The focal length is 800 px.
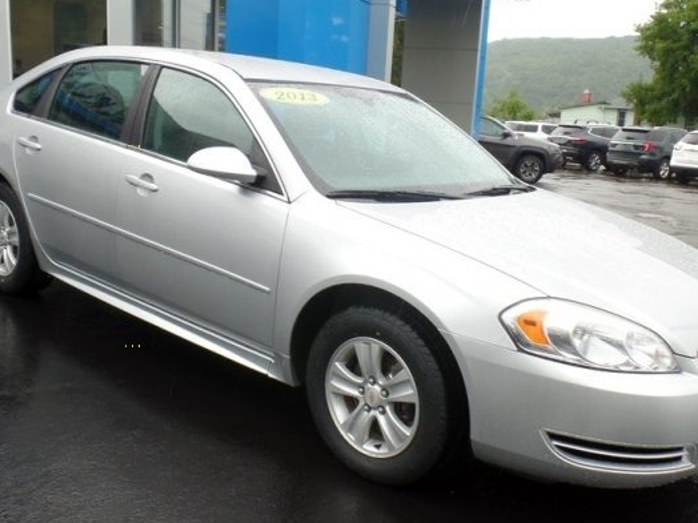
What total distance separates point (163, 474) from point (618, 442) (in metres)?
1.77

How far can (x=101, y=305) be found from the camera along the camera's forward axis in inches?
212

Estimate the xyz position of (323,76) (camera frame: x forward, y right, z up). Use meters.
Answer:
(4.41, -0.14, 1.01)

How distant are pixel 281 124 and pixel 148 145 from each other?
0.82 m

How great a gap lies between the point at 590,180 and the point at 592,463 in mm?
20946

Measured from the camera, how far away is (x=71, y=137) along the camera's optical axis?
14.9 feet

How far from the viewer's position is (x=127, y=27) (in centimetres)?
1325

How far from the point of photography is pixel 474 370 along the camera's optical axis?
2.83 metres

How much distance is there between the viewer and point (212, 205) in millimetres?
3699

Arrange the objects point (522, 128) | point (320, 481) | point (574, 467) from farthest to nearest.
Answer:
point (522, 128) → point (320, 481) → point (574, 467)

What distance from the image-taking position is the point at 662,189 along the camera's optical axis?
69.9 feet

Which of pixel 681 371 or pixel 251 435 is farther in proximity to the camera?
pixel 251 435

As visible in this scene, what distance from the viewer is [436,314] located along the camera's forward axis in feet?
9.51

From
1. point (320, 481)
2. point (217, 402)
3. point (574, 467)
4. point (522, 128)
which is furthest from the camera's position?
point (522, 128)

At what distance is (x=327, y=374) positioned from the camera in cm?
330

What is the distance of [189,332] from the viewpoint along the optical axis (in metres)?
3.91

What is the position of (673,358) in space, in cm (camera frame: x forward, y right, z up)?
(277, 115, -34)

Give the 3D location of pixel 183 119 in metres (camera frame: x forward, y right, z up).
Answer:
(4.06, -0.82, 0.71)

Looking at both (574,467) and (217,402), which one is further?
(217,402)

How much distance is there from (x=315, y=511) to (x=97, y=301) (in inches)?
117

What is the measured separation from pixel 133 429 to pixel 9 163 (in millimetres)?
2184

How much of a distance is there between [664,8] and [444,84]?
3312 cm

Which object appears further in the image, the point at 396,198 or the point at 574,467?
the point at 396,198
